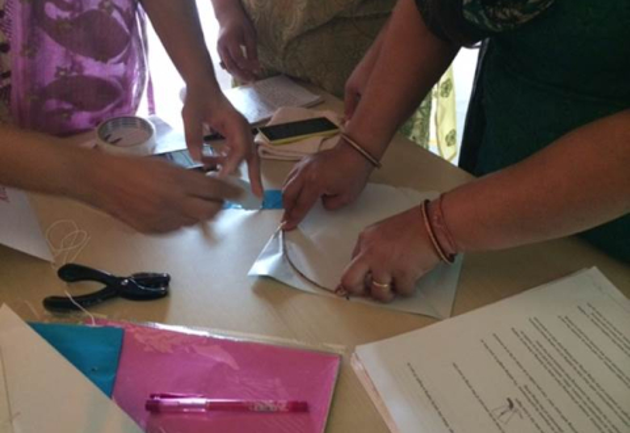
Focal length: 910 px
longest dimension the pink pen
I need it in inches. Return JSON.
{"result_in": 5.7}
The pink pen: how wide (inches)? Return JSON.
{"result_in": 0.4}
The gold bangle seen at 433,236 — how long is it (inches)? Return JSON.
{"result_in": 2.6}
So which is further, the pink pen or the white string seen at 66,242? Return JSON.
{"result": "white string"}
